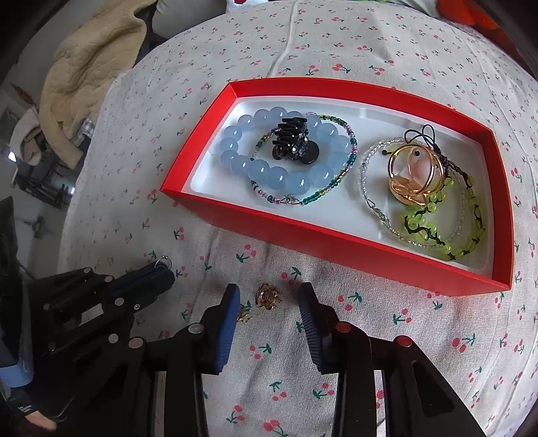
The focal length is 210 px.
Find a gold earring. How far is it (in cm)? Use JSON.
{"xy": [267, 296], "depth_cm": 12.4}
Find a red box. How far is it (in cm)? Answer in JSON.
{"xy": [188, 198], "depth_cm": 9.2}
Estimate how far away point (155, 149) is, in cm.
19.1
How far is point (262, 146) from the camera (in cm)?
11.2
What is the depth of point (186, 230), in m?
0.15
